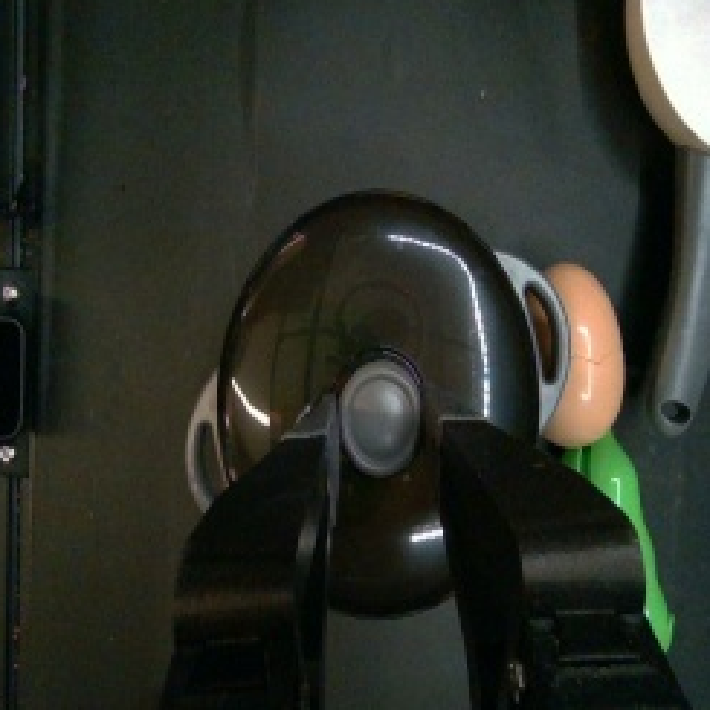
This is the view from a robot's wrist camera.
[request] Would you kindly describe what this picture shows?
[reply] A black gripper is positioned around the grey knob of a dark, shiny lid on a pot with grey handles, with a toy-like egg, a green object and part of a pan nearby on a dark surface.
[request] How much distance separates the camera from the peach egg at (x=583, y=340) in m? No need to be exact. Leave out the unit.
[reply] 0.19
[request] How far from the camera would you say pixel (x=592, y=586) is in m? No need to be exact. Leave out the unit.
[reply] 0.07
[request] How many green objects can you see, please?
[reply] Just one.
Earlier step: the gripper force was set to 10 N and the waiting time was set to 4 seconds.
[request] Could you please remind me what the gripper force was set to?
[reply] The gripper force was set to 10 N.
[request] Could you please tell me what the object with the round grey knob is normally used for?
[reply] It is normally used to cover a pot while cooking.
[request] Which lies at the greater depth: pixel (x=644, y=682) or pixel (x=308, y=198)?
[reply] pixel (x=308, y=198)
